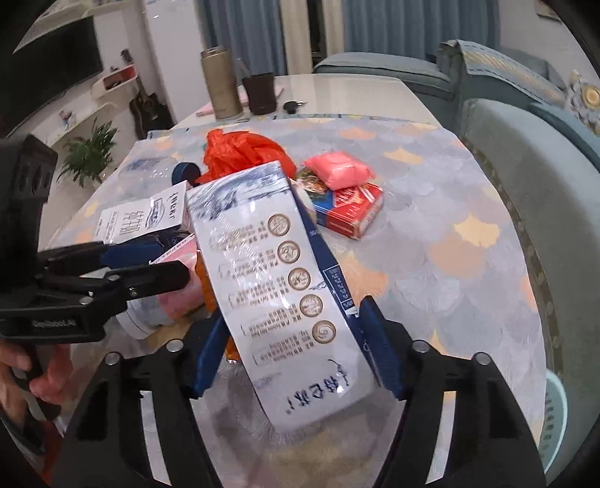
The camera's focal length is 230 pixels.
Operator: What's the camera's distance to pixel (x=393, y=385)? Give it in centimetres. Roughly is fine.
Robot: 6 centimetres
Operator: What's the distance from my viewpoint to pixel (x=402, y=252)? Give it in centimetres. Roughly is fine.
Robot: 18 centimetres
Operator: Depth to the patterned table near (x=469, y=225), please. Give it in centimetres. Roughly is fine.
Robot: 19 centimetres
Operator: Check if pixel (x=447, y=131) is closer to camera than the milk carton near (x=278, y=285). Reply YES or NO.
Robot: NO
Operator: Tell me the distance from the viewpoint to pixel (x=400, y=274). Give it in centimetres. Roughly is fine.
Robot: 16 centimetres
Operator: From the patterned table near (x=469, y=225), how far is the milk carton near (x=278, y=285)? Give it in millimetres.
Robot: 200 millimetres
